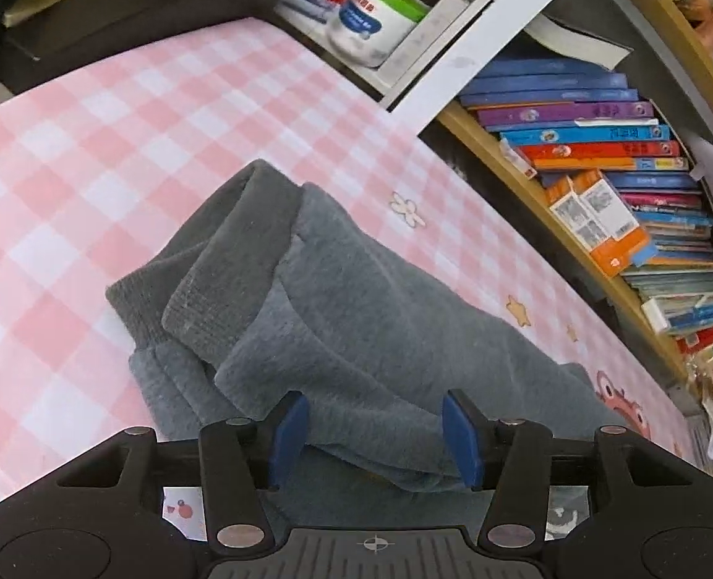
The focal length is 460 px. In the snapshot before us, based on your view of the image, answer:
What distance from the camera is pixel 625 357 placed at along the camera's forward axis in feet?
1.857

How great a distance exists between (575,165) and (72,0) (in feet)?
1.881

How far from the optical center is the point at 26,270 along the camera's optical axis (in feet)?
0.527

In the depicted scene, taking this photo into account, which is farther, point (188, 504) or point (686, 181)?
point (686, 181)

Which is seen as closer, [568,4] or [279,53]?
[279,53]

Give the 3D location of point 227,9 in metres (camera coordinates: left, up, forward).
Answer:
(0.124, 0.264, 0.371)

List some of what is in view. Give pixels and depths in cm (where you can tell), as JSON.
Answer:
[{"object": "pink-and-white checked cloth", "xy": [86, 159], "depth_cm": 20.8}, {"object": "grey garment", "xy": [352, 314]}]

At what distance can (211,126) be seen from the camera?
11.30 inches

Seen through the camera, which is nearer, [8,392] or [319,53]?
[8,392]

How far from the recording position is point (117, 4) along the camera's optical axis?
10.04 inches

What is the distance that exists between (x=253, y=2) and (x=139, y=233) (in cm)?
33.5

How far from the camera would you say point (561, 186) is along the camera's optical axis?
0.547 metres

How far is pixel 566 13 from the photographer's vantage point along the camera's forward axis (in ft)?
1.782

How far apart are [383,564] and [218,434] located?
52mm

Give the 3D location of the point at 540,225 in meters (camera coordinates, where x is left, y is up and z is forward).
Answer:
(-0.239, 0.083, 0.568)

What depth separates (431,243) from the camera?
382 mm

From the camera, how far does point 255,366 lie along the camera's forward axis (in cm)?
14.8

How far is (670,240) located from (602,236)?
0.146 meters
